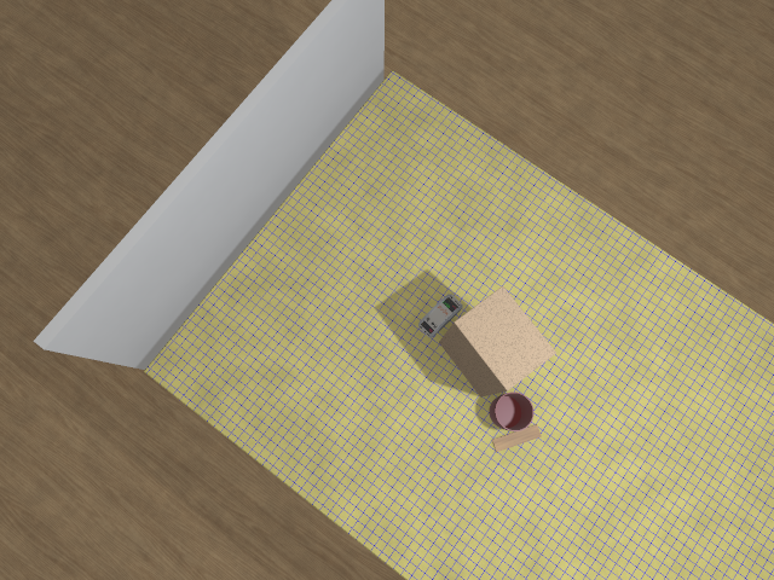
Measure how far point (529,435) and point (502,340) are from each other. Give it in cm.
28.8 cm
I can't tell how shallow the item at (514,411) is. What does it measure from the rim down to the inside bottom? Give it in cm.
7.3 cm
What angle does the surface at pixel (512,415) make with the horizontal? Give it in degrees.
1°
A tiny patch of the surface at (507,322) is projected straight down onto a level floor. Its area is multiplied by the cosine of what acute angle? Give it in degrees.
0°
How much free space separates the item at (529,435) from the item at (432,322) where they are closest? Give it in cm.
21.2 cm
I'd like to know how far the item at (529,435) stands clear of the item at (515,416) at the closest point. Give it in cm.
0.7 cm
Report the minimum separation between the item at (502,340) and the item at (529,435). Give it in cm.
7.8 cm
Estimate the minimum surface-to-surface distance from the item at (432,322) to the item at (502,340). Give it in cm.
1.4 cm
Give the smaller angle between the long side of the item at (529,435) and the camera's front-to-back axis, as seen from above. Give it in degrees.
70°
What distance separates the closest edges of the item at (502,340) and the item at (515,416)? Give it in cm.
1.6 cm
